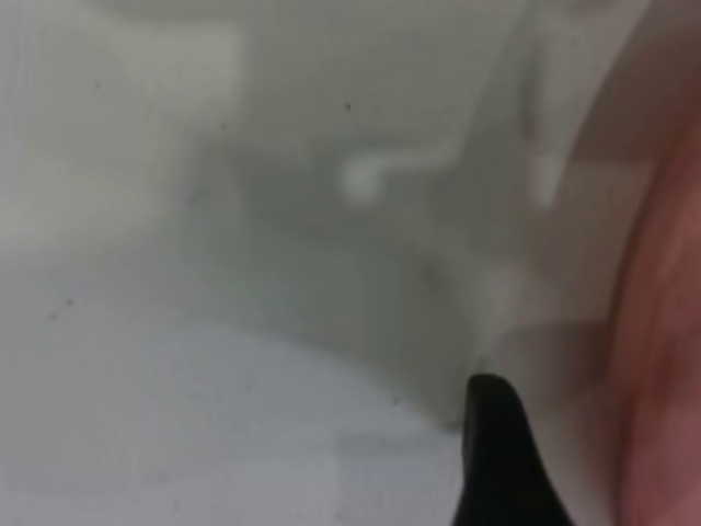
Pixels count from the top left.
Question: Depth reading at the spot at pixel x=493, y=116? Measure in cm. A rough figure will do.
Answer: The depth is 12 centimetres.

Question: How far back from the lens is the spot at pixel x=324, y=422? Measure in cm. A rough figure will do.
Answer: 13 centimetres, roughly.

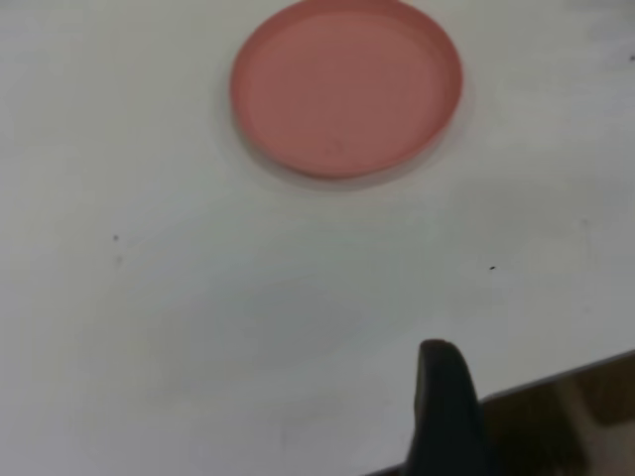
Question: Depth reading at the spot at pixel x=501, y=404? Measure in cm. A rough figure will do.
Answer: The depth is 42 centimetres.

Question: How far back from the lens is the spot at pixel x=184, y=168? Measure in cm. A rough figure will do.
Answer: 51 centimetres, roughly.

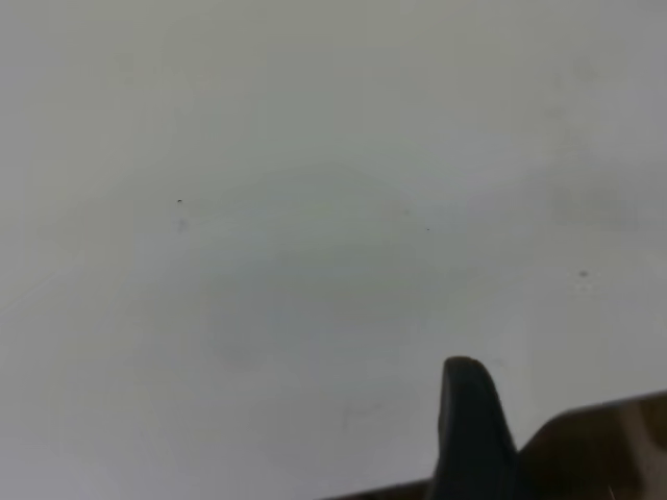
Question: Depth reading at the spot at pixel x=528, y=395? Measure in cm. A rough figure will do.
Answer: The depth is 42 centimetres.

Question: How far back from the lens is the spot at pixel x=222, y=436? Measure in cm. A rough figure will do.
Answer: 42 centimetres, roughly.

